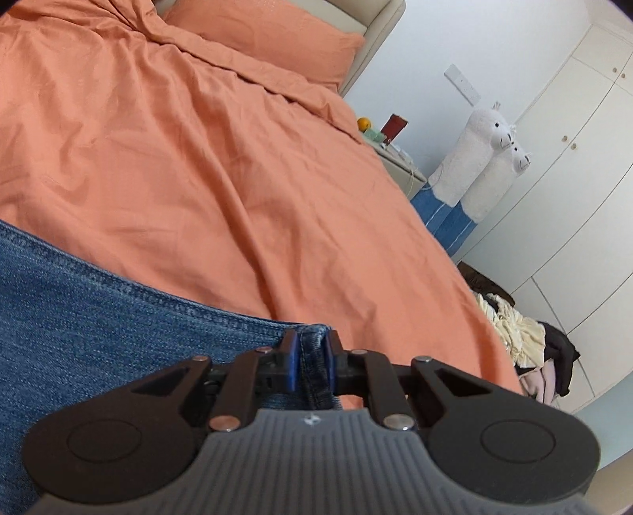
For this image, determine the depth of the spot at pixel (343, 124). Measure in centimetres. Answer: 66.6 cm.
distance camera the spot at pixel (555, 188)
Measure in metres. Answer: 1.332 m.
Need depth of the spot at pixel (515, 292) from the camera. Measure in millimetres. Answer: 1527 mm.
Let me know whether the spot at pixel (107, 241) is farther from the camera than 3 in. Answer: Yes.
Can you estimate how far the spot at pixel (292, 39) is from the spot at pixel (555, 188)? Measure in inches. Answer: 67.3 in.
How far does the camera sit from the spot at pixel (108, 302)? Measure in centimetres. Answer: 10.8 cm.
